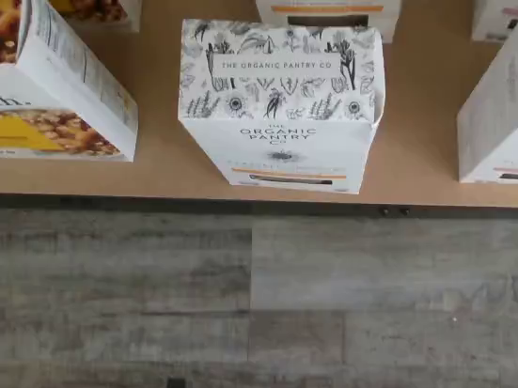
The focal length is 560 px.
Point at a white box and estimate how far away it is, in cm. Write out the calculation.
Position in the image: (283, 103)
Endpoints: (180, 102), (382, 111)
Apparent size = √((382 − 180)² + (111 − 102)²) = 202 px
Actual size ≈ 12.2 cm
Depth = focal length × actual size / apparent size = 560 × 12.2 / 202 = 33.8 cm
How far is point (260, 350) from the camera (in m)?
0.569
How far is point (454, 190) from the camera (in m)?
0.514
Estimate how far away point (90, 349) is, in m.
0.577
